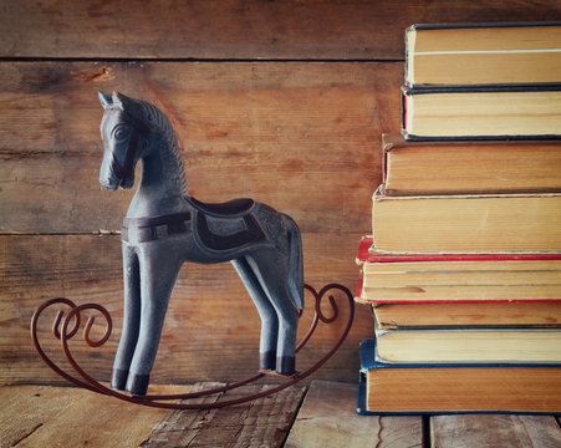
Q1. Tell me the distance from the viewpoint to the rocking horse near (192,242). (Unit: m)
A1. 0.627 meters

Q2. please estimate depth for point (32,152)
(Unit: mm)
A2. 753 millimeters

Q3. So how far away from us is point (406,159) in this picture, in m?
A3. 0.630 meters

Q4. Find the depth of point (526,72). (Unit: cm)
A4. 61.7 centimeters

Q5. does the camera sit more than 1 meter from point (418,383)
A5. no

